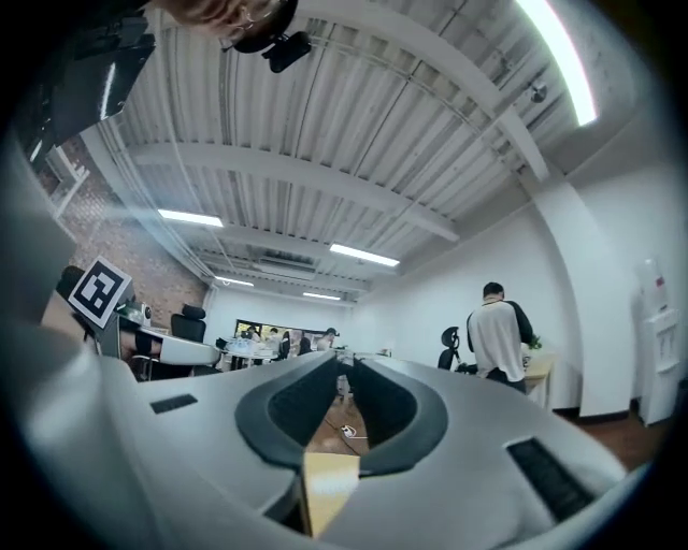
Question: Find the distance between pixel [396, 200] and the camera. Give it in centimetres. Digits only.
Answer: 200.8

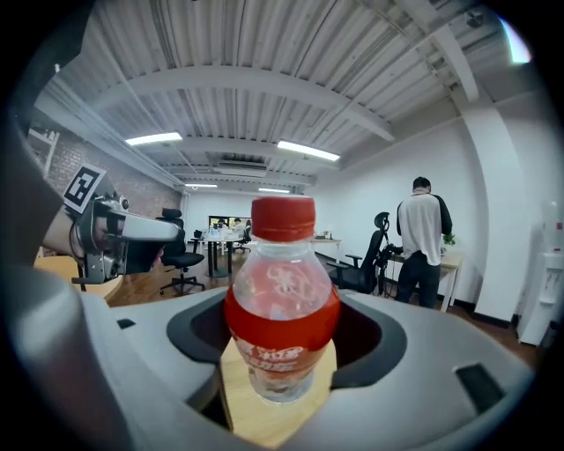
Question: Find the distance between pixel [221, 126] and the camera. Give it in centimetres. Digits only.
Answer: 217.2

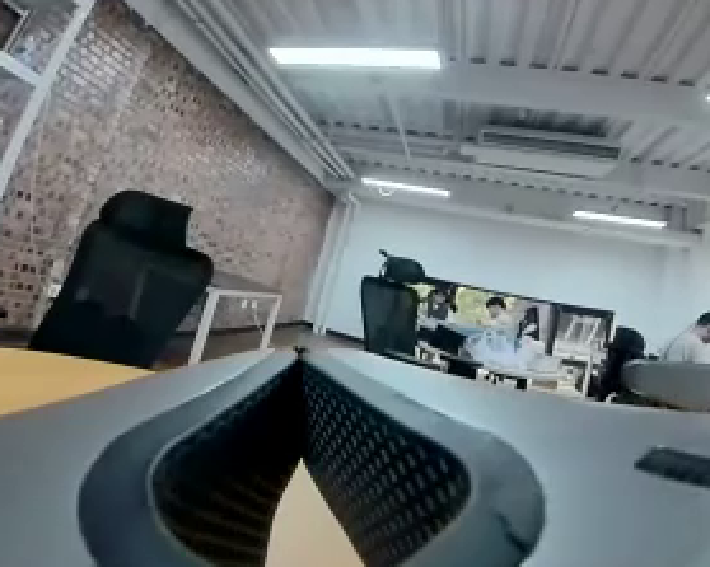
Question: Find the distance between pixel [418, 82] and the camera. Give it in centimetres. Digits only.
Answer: 288.4

